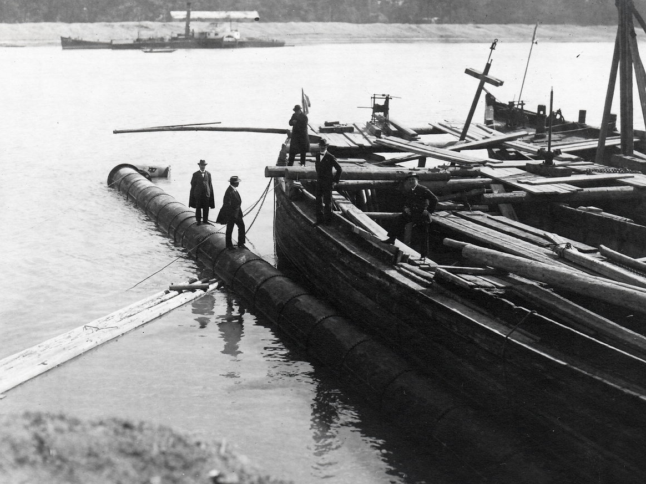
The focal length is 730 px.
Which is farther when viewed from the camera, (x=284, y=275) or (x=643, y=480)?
(x=284, y=275)

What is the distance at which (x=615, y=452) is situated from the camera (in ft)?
26.9

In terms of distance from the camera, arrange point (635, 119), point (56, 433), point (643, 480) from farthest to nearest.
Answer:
point (635, 119), point (56, 433), point (643, 480)

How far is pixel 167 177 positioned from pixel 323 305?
1845 centimetres

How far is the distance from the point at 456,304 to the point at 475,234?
301cm

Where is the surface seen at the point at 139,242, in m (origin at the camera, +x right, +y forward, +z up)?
(-5.46, 21.54, -0.02)

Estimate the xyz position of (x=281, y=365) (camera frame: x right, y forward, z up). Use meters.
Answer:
(-0.77, 13.27, -2.28)

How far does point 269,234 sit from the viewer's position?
2310 cm

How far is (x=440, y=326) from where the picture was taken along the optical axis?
10.7 m

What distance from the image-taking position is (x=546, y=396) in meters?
8.98

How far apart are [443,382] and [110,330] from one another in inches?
266

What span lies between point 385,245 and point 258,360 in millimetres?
3292

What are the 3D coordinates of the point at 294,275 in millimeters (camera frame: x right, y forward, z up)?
(-685, 17663, -813)

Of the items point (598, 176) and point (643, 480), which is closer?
point (643, 480)

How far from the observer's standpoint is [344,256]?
13.6 metres

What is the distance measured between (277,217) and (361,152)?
3.75 m

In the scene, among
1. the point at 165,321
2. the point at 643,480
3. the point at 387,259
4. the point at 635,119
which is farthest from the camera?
the point at 635,119

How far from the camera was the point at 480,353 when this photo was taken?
392 inches

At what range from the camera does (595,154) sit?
69.5 feet

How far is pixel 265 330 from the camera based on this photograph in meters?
14.9

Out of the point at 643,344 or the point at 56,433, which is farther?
the point at 56,433

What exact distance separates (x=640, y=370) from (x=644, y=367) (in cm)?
5

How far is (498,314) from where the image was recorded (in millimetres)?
10021
